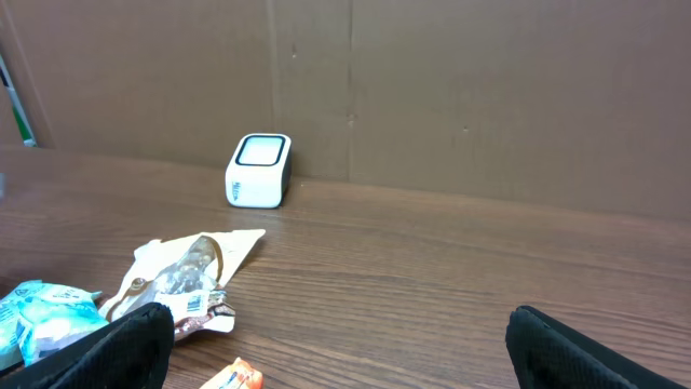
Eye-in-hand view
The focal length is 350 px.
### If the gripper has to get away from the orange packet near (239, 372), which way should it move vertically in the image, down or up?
Up

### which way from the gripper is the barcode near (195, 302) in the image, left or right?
Left

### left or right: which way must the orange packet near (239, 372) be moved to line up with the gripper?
Right

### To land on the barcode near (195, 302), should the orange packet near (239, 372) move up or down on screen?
Up

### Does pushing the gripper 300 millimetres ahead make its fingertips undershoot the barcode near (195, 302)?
No

